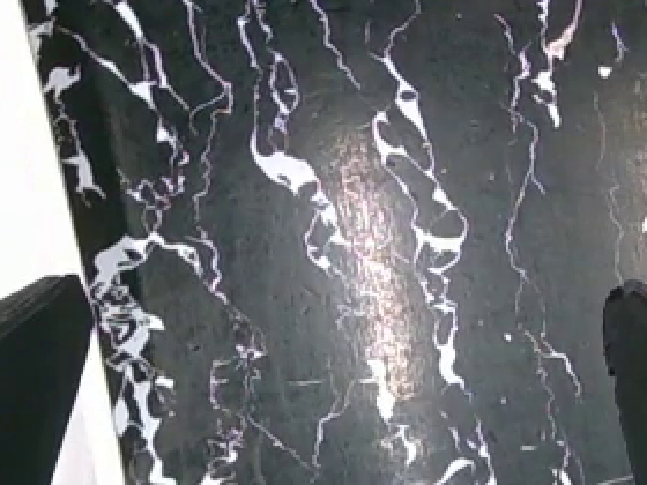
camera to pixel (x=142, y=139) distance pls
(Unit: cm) 38.3
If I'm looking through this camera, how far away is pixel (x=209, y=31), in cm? 38.4
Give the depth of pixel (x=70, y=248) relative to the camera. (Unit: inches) 11.9
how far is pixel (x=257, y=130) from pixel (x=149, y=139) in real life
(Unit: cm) 4.6
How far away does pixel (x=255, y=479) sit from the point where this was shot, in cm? 40.7
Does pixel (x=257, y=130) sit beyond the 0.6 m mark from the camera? no
